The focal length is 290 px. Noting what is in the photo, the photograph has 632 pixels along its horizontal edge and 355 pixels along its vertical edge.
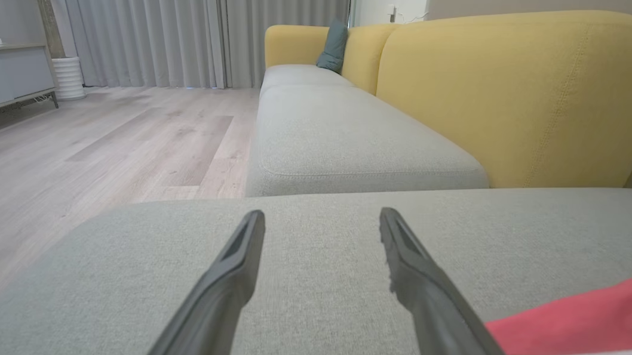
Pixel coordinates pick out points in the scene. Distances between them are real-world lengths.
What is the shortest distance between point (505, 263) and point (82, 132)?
7.693 ft

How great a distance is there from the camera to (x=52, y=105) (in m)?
2.532

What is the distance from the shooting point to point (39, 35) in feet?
8.506

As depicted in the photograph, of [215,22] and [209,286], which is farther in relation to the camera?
[215,22]

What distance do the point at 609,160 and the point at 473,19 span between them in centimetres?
54.6

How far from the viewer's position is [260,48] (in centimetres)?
347.9

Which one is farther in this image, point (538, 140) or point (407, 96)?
point (407, 96)

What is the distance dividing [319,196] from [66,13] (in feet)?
13.316

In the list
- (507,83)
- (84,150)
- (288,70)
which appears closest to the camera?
(507,83)

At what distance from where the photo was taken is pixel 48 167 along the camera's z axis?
138.1 cm

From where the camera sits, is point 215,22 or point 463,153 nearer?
point 463,153

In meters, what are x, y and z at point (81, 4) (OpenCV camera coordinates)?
(-2.463, -1.825, 3.058)

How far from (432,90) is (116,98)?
2989mm

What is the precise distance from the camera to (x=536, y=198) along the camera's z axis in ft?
1.464

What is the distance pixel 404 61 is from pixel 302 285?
122.2 cm

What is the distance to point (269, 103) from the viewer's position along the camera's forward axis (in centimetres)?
118.1

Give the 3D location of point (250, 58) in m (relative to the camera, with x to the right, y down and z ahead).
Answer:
(-0.769, -1.406, 3.507)

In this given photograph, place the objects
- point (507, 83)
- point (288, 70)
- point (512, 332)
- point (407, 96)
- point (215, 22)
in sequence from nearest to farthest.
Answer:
point (512, 332) < point (507, 83) < point (407, 96) < point (288, 70) < point (215, 22)

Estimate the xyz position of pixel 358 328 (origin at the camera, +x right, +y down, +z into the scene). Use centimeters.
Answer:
(3.4, 12.2, 22.7)

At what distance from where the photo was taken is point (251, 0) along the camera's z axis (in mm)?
3269

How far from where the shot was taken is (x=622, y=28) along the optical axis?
0.520 meters

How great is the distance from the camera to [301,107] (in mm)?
1018

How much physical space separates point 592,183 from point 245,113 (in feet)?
7.386
